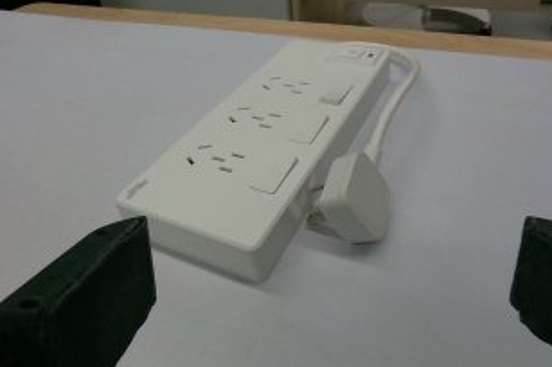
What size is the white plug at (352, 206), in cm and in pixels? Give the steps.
Actual size ≈ 4.1 cm
Endpoints: (342, 237), (368, 159)
Size in pixels = √((368 - 342)² + (237 - 159)²) = 82 px
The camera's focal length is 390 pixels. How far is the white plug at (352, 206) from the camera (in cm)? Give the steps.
Depth = focal length · actual size / size in pixels = 390 · 4.1 / 82 = 19.5 cm
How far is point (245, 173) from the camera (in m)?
0.206
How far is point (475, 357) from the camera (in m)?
0.153
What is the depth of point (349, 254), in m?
0.194
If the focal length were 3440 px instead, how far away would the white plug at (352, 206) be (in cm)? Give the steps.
Depth = focal length · actual size / size in pixels = 3440 · 4.1 / 82 = 172.0 cm
